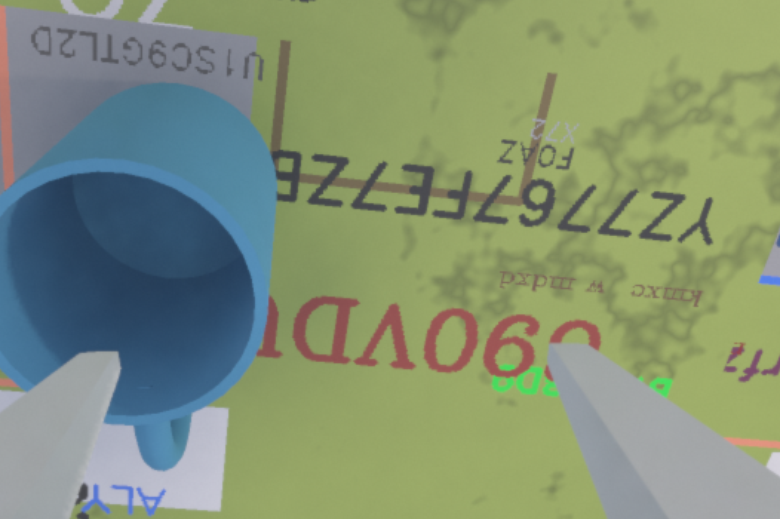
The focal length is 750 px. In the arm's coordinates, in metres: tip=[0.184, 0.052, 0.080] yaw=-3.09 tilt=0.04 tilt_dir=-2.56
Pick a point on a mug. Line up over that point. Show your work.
Mug: at (134, 258)
Spot straight below the gripper: (316, 146)
Gap right in the picture ≈ -0.064 m
Gap up in the picture ≈ -0.037 m
Picture right, in the arm's axes = (cos(yaw), sin(yaw)) = (cos(-3.09), sin(-3.09)) = (-0.999, -0.052)
Picture up, in the arm's axes = (-sin(yaw), cos(yaw)) = (0.052, -0.999)
Move = gap right × picture right + gap up × picture up = -0.064 × (-0.999, -0.052) + (-0.037) × (0.052, -0.999) = (0.062, 0.040) m
New position = tip + move = (0.184, 0.052) + (0.062, 0.040) = (0.246, 0.092) m
Length of the move = √(0.062² + 0.040²) = 0.074 m
Already lined up (within 0.02 m)? 0.074 ≥ 0.02, so no
